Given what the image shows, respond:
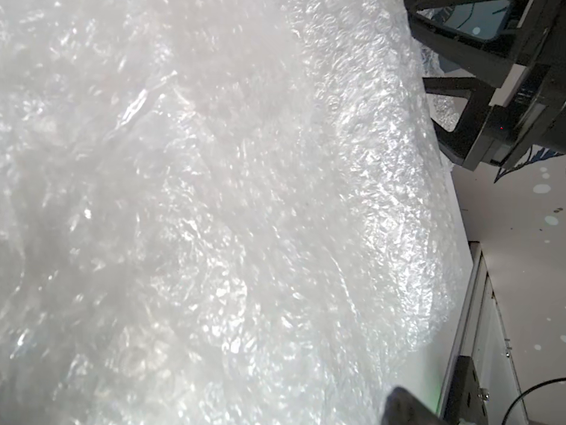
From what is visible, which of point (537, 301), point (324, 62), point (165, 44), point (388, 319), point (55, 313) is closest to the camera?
point (55, 313)

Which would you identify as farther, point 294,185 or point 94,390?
point 294,185

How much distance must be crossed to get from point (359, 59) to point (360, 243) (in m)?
0.13

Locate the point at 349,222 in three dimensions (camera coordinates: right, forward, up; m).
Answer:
(0.038, 0.272, -0.005)

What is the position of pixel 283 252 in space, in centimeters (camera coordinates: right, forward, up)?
(-0.2, 20.4, -1.7)

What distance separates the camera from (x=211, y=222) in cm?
16.1

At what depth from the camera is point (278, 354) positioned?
0.19 m

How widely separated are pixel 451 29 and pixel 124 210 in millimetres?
220

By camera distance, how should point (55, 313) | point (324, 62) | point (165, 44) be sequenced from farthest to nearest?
1. point (324, 62)
2. point (165, 44)
3. point (55, 313)

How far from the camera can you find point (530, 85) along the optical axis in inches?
10.60

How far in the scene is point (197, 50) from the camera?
0.17 m

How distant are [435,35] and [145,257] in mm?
218

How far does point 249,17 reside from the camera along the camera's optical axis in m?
0.20

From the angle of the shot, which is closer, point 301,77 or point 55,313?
point 55,313

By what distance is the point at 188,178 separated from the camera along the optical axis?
152mm

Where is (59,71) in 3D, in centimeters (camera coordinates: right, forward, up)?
(-6.7, 10.8, 4.0)

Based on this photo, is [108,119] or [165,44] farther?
[165,44]

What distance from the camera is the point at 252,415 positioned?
0.559 feet

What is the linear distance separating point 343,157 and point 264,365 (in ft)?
0.47

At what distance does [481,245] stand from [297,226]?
1.603ft

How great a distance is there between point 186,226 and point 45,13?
8.2 centimetres

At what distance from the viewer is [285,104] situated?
22.3 centimetres

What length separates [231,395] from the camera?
16.0 centimetres
